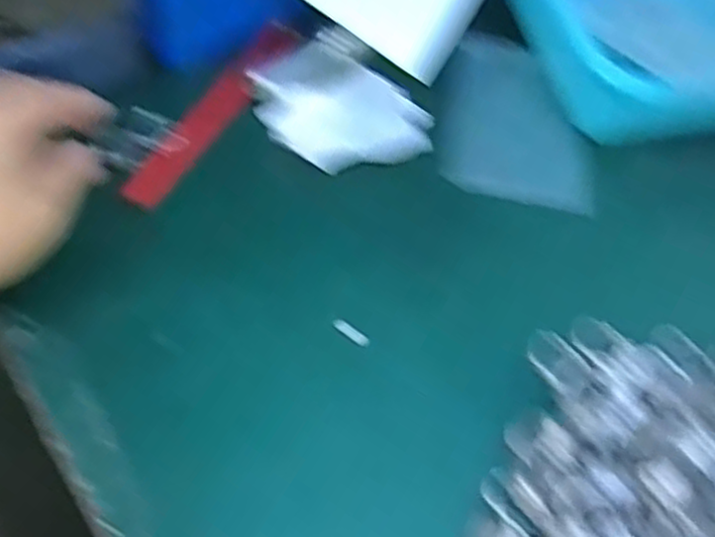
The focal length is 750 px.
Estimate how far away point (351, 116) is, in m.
0.43
